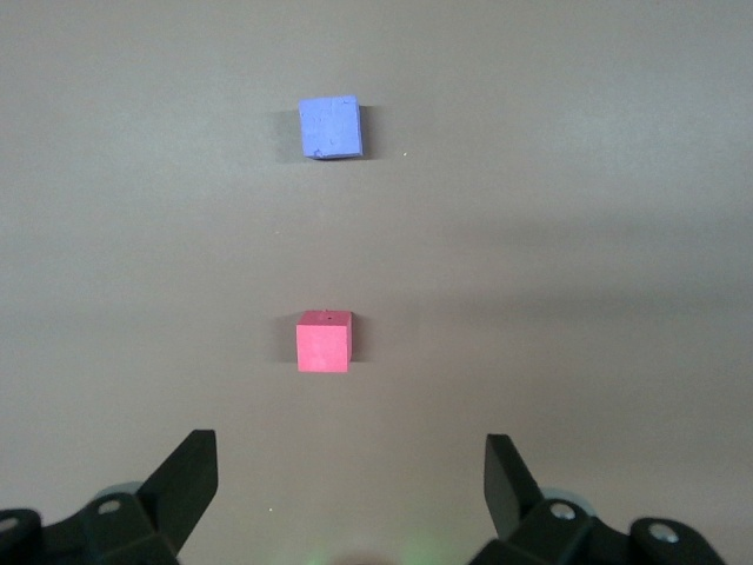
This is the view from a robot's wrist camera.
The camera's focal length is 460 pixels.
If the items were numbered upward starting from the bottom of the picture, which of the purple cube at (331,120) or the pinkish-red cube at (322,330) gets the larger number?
the purple cube
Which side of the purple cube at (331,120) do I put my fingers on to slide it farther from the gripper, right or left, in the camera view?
right
